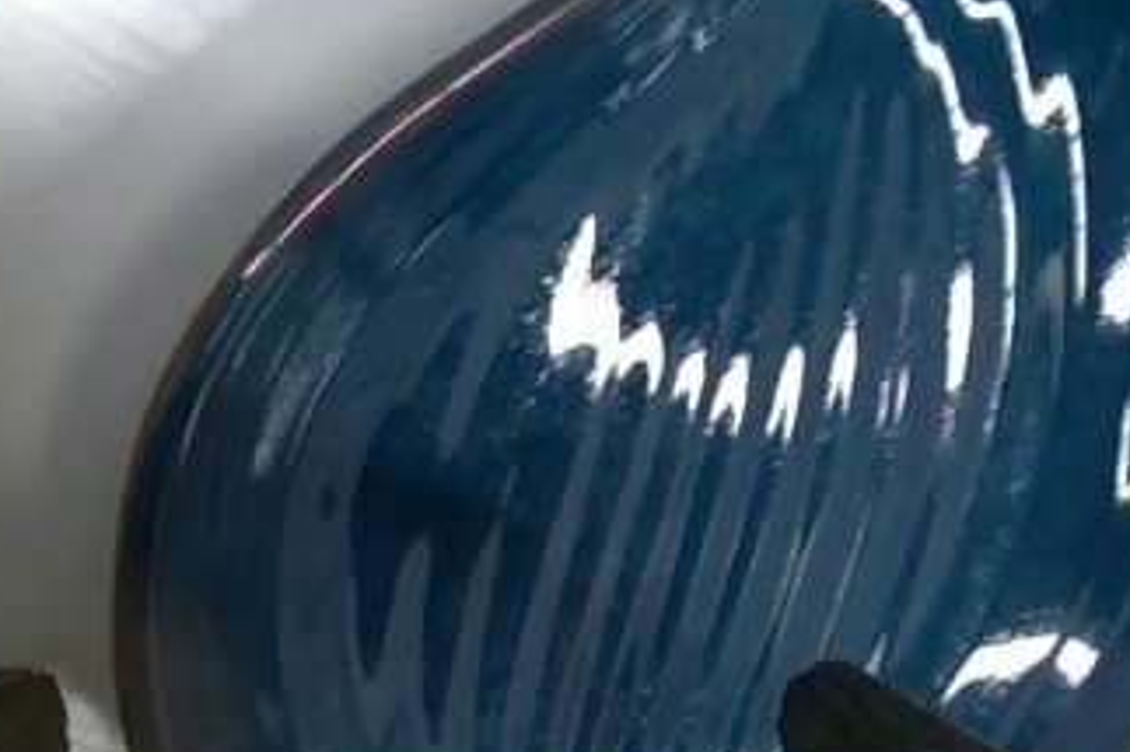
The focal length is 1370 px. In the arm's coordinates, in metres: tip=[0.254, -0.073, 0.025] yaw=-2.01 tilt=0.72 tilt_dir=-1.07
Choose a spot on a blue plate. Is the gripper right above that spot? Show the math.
Blue plate: at (827, 292)
Where the gripper would land: (386, 671)
Error right in the picture ≈ 0.056 m
Error up in the picture ≈ 0.038 m
Picture right, in the arm's axes = (cos(yaw), sin(yaw)) = (cos(-2.01), sin(-2.01)) = (-0.425, -0.905)
Picture up, in the arm's axes = (-sin(yaw), cos(yaw)) = (0.905, -0.425)
Move = error right × picture right + error up × picture up = 0.056 × (-0.425, -0.905) + 0.038 × (0.905, -0.425) = (0.011, -0.067) m
New position = tip + move = (0.254, -0.073) + (0.011, -0.067) = (0.265, -0.140) m
Distance to move = √(0.011² + (-0.067)²) = 0.068 m
Lined up (within 0.02 m)? 0.068 ≥ 0.02, so no
